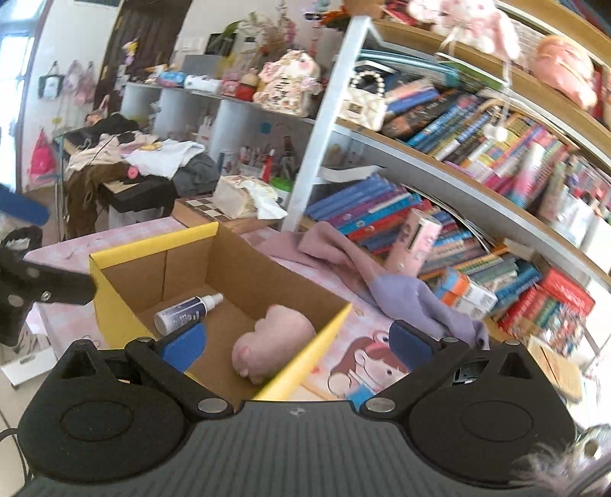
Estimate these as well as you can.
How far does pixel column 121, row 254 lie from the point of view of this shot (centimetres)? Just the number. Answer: 29.3
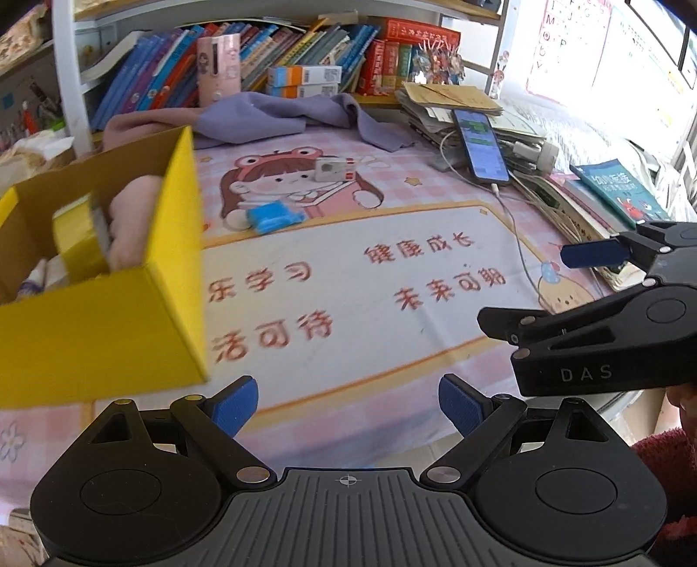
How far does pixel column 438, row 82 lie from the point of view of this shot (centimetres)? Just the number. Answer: 62.9
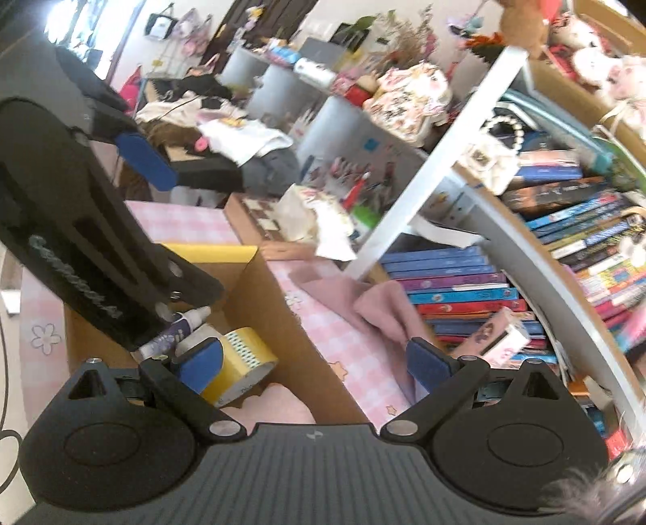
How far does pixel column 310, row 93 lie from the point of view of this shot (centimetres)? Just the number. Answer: 110.2
